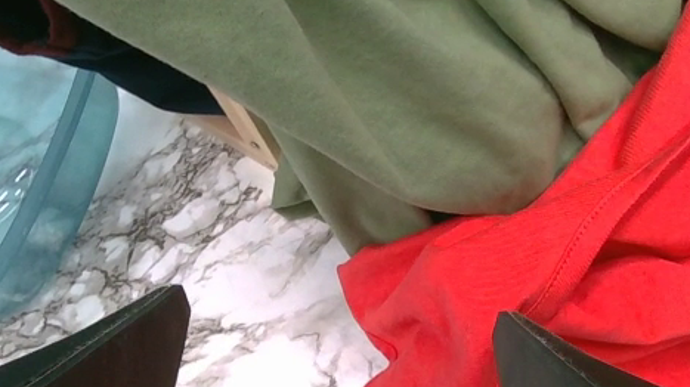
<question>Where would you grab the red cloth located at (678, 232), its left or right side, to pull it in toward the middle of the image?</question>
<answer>left</answer>
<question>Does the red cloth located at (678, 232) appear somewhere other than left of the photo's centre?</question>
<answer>yes</answer>
